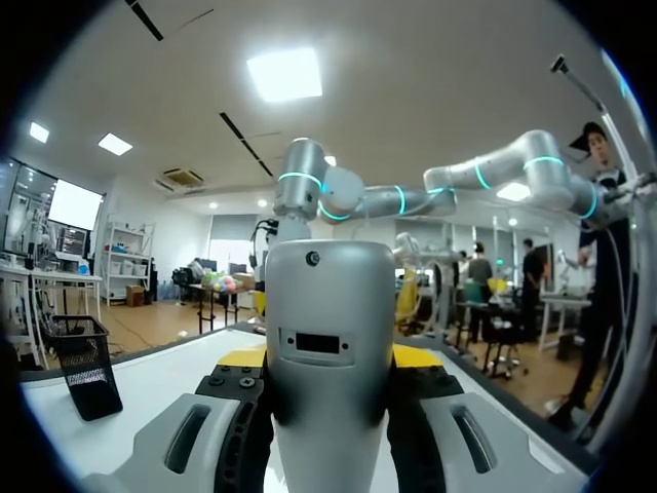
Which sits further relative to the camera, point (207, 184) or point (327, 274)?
point (207, 184)

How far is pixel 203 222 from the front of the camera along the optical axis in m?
5.188

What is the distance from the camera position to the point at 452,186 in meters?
0.604

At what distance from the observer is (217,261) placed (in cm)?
507.8

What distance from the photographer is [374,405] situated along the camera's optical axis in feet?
0.233

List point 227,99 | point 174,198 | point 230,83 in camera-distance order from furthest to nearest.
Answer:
point 174,198 > point 227,99 > point 230,83

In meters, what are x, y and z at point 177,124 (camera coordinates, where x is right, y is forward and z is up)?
(-1.977, 1.841, 1.637)

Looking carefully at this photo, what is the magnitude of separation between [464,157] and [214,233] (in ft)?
18.866

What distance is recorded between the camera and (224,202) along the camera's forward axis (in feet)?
14.865

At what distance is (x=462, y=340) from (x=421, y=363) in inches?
123.45

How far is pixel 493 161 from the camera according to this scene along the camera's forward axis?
0.430m

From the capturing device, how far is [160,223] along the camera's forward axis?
388.3 centimetres

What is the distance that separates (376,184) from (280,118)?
86.80 inches

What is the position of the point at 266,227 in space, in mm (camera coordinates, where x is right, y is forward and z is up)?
(-140, 436, 56)

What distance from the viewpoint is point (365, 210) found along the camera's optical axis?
23.44 inches

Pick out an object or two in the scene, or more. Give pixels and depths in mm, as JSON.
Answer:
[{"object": "probe", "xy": [329, 349], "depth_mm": 70}]

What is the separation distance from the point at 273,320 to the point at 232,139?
3106mm
